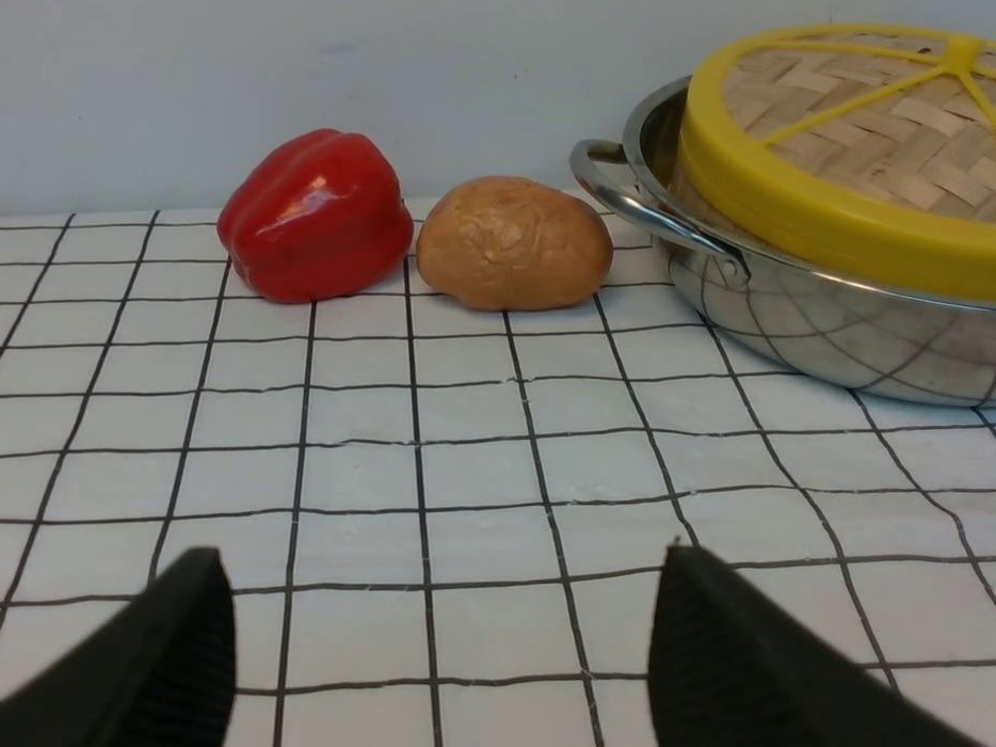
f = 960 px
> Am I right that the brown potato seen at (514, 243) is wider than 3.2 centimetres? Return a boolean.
true
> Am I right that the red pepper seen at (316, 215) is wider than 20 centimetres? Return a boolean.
false
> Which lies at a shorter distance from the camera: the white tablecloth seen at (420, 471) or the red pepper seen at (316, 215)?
the white tablecloth
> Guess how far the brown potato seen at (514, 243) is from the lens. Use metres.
around 0.433 metres
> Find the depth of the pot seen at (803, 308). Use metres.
around 0.399 metres
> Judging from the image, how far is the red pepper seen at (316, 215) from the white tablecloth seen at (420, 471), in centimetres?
around 14.3 centimetres
